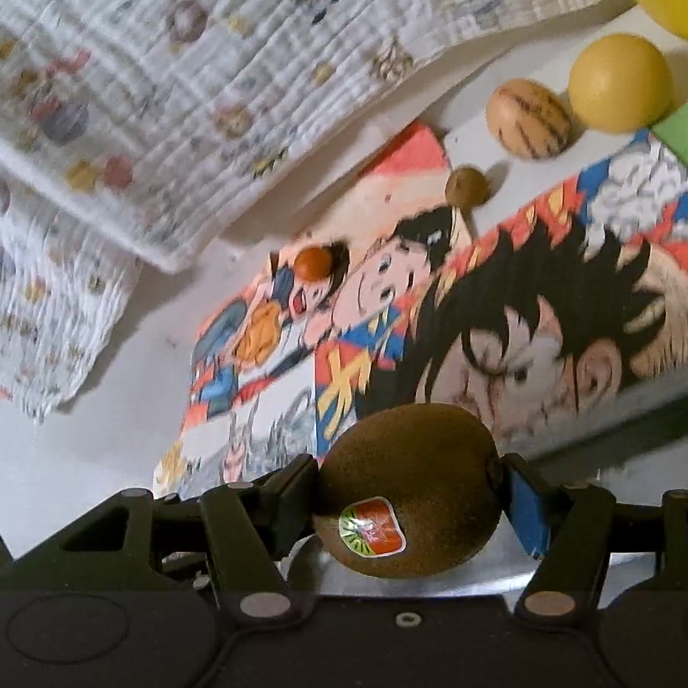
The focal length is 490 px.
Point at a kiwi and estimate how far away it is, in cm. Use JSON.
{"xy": [408, 502], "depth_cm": 11.6}
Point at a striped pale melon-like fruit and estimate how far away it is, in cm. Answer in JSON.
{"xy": [527, 119], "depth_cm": 25.1}
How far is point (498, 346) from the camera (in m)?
0.24
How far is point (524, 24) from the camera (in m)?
0.28
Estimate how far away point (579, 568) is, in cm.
6.5
